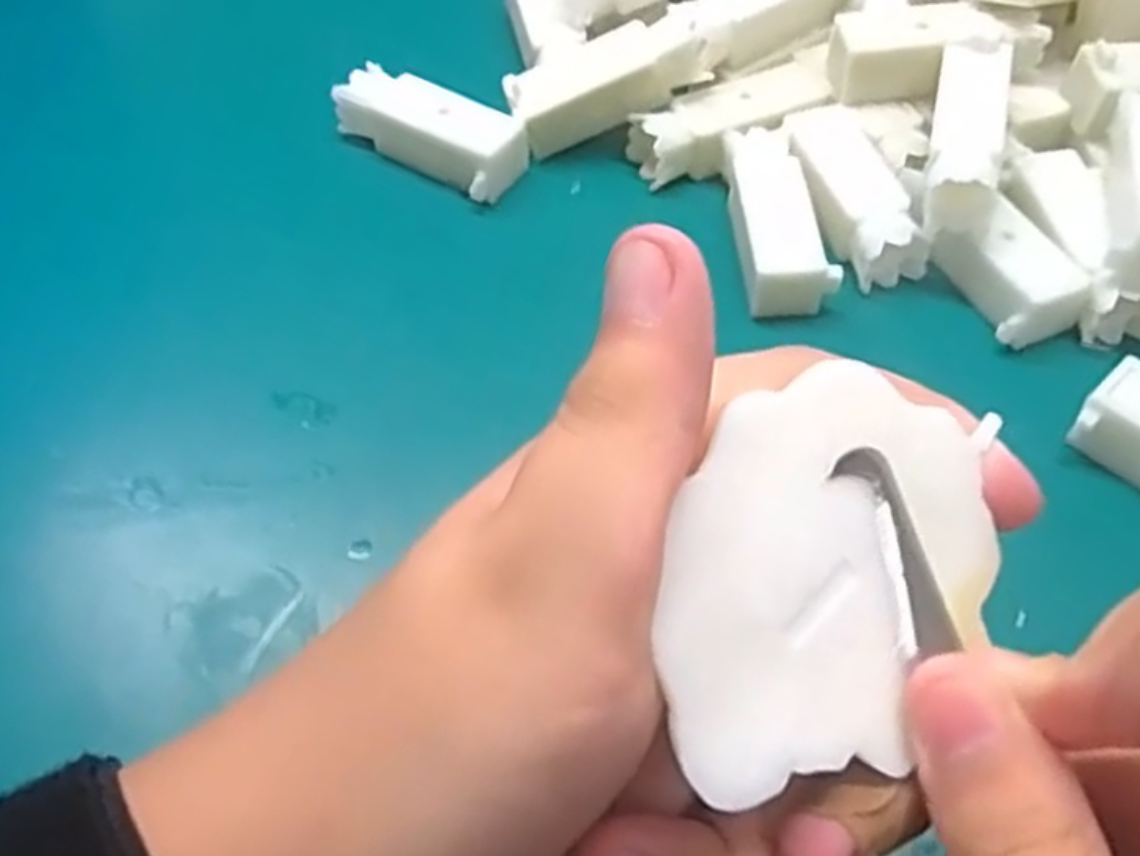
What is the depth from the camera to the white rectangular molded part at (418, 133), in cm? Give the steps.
Edges: (337, 84), (522, 175)
True size parallel to the image plane ≈ 6.5 cm
Apparent size = sqrt((522 - 337)^2 + (175 - 84)^2) = 206 px
Focal length ≈ 1110 px
Depth = focal length * true size / apparent size = 1110 * 6.5 / 206 = 35.0 cm
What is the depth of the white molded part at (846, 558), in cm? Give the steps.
Edges: (829, 358), (829, 771)
True size parallel to the image plane ≈ 6.0 cm
Apparent size = 771 - 358 = 413 px
Depth = focal length * true size / apparent size = 1110 * 6.0 / 413 = 16.1 cm
